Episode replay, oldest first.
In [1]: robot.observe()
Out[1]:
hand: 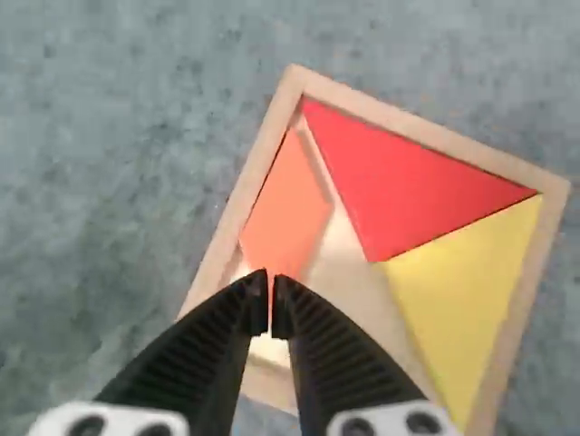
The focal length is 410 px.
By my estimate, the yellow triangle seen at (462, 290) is 15.9 centimetres from the camera.
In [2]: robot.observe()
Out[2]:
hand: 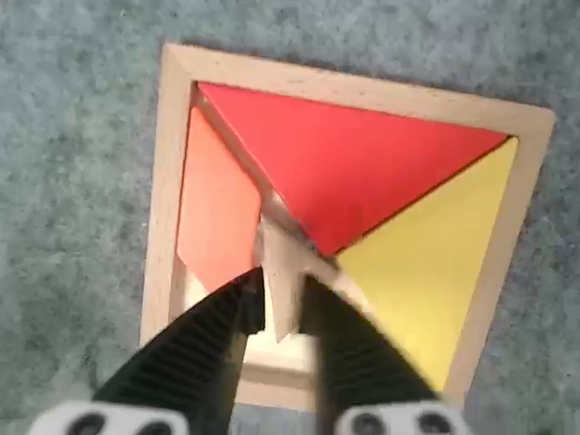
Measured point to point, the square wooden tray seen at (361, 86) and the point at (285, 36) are 3.0 centimetres apart.
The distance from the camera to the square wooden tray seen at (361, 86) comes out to 12.7 centimetres.
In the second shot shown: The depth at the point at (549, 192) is 14.2 centimetres.
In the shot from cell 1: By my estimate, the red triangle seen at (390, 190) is 16.3 centimetres from the camera.
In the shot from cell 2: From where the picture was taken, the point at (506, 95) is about 13.5 centimetres away.
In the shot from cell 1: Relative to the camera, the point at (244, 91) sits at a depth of 17.2 centimetres.
